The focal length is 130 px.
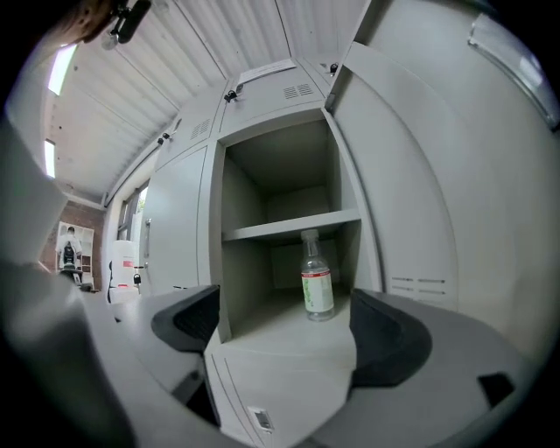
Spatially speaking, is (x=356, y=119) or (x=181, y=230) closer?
(x=356, y=119)

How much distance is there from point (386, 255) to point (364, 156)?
0.450 ft

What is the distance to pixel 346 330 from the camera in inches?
7.06

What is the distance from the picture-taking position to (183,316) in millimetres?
40

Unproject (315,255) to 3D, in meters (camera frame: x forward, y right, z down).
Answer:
(0.276, 0.072, 0.068)

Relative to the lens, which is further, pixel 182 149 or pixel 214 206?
pixel 182 149

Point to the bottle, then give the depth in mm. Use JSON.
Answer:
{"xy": [317, 279], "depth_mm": 250}

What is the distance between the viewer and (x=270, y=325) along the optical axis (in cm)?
23.9

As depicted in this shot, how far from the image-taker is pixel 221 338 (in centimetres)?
17.4

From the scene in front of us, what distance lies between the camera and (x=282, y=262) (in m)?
0.57

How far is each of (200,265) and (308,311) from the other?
0.763ft

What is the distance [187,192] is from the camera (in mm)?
250

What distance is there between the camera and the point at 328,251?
525 mm

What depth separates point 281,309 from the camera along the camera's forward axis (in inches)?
12.66

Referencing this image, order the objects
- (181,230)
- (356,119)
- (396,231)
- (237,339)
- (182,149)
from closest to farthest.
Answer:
(396,231)
(356,119)
(237,339)
(181,230)
(182,149)

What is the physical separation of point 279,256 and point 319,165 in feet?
1.34

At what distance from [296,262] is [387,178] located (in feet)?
1.60

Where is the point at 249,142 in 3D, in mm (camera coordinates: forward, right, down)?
(299, -82, -207)
